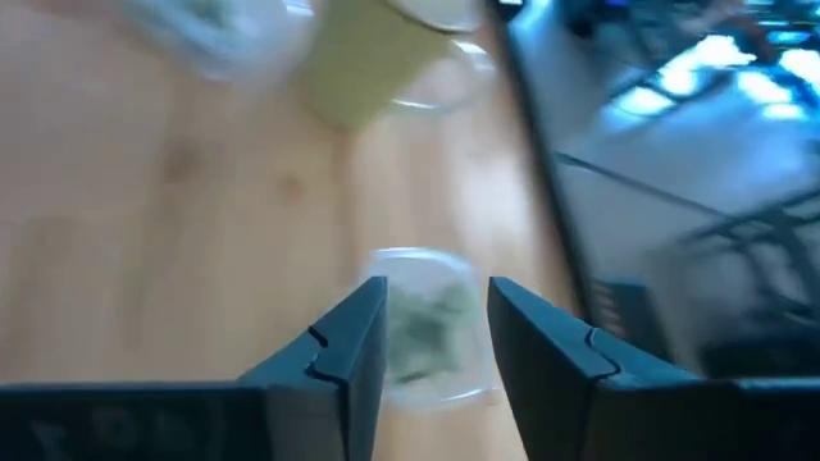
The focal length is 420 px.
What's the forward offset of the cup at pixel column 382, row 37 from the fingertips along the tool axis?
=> Around 17.7 centimetres
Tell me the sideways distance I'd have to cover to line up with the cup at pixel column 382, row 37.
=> 2.6 centimetres to the left
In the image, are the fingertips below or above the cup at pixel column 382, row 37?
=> Below
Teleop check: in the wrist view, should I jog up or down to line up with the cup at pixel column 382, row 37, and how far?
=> 7.5 centimetres up
